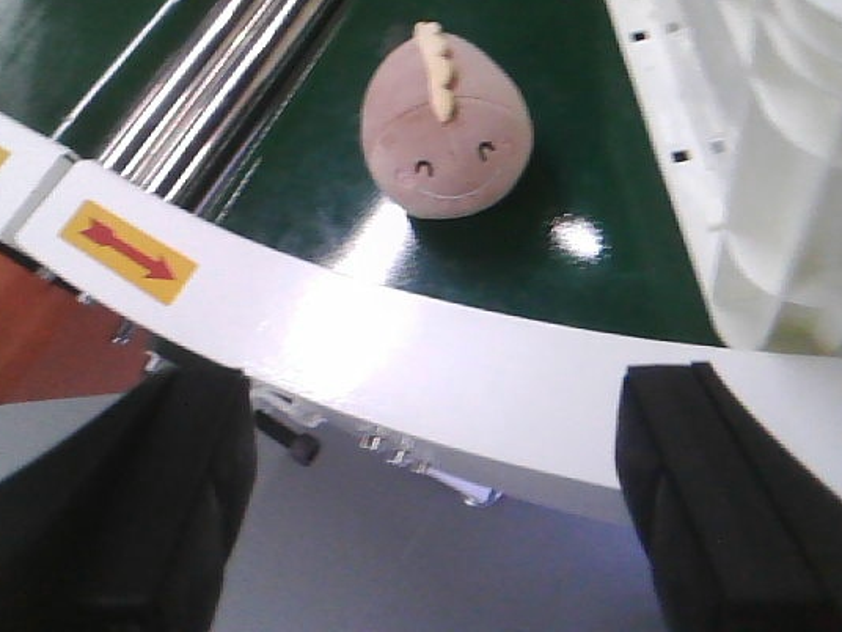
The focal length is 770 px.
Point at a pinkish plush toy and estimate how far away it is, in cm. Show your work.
Location: (445, 128)
Edges: (376, 70), (508, 190)
Apparent span = √((508 − 376)² + (190 − 70)²) = 178 px
Real span ≈ 8.4 cm
Distance = focal length × real span ÷ apparent span = 770 × 8.4 ÷ 178 = 36.3 cm
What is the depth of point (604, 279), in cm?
36.7
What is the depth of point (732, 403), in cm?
9.8
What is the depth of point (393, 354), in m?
0.334
